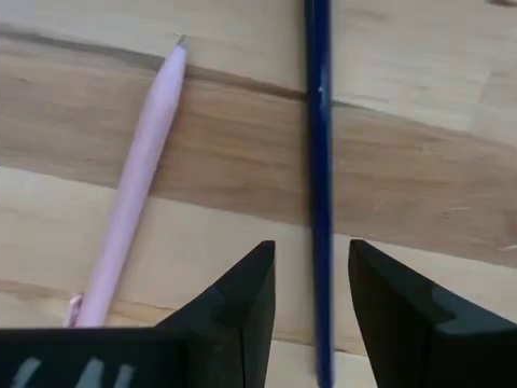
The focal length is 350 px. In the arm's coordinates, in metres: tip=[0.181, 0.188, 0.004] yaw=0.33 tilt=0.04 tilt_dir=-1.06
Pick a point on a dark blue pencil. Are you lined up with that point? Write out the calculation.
Dark blue pencil: pixel (318, 162)
Where the gripper would land: (313, 230)
Offset right in the image ≈ 0.000 m
Offset up in the image ≈ 0.025 m
Image right, in the arm's axes = (cos(yaw), sin(yaw)) = (cos(0.33), sin(0.33)) = (0.946, 0.324)
Image up, in the arm's axes = (-sin(yaw), cos(yaw)) = (-0.324, 0.946)
Move = offset right × image right + offset up × image up = 0.000 × (0.946, 0.324) + 0.025 × (-0.324, 0.946) = (-0.008, 0.024) m
Goal = tip + move = (0.181, 0.188) + (-0.008, 0.024) = (0.173, 0.212) m
Length of the move = √((-0.008)² + 0.024²) = 0.025 m
Lined up (within 0.02 m)? 0.025 ≥ 0.02, so no
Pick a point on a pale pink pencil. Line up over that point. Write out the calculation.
Pale pink pencil: pixel (131, 194)
Where the gripper would land: (313, 230)
Offset right in the image ≈ -0.062 m
Offset up in the image ≈ 0.015 m
Image right, in the arm's axes = (cos(yaw), sin(yaw)) = (cos(0.33), sin(0.33)) = (0.946, 0.324)
Image up, in the arm's axes = (-sin(yaw), cos(yaw)) = (-0.324, 0.946)
Move = offset right × image right + offset up × image up = -0.062 × (0.946, 0.324) + 0.015 × (-0.324, 0.946) = (-0.064, -0.006) m
Goal = tip + move = (0.181, 0.188) + (-0.064, -0.006) = (0.117, 0.182) m
Length of the move = √((-0.064)² + (-0.006)²) = 0.064 m
Already lined up (within 0.02 m)? 0.064 ≥ 0.02, so no
